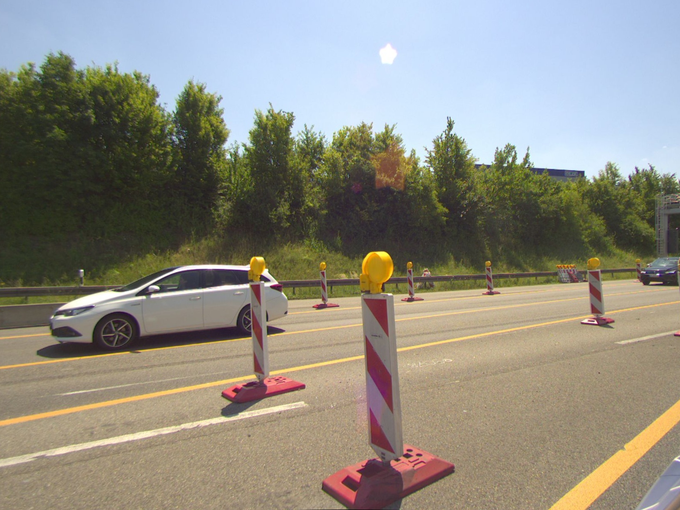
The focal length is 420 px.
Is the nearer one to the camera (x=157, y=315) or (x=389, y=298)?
(x=157, y=315)

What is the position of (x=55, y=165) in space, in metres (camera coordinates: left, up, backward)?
(13.57, 4.10, -20.44)

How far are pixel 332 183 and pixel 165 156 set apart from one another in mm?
11174

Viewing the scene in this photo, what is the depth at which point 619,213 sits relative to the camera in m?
46.8

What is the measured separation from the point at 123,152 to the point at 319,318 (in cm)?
1724

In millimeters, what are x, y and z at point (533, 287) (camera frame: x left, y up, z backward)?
(-10720, -1721, -23196)

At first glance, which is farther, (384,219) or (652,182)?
(652,182)

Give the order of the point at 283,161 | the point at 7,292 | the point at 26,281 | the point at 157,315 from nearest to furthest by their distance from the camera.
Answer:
the point at 157,315 → the point at 7,292 → the point at 26,281 → the point at 283,161

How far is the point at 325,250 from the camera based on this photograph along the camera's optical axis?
86.0ft

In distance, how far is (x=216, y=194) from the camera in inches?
1059

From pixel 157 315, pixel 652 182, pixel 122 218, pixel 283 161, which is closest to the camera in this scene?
pixel 157 315

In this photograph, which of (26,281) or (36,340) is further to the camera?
(26,281)

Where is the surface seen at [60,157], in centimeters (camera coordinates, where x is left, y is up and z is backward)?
(1339, 453, -2048)

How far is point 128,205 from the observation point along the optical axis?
23256 millimetres

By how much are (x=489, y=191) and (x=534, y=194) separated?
7921mm

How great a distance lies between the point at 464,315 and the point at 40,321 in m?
11.1

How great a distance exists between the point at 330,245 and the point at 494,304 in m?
14.1

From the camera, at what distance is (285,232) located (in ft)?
89.3

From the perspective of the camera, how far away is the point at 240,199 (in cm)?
2711

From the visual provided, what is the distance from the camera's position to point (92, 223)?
70.3ft

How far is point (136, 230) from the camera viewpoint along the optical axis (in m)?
22.8

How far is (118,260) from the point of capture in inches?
794

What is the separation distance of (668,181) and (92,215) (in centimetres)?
6713
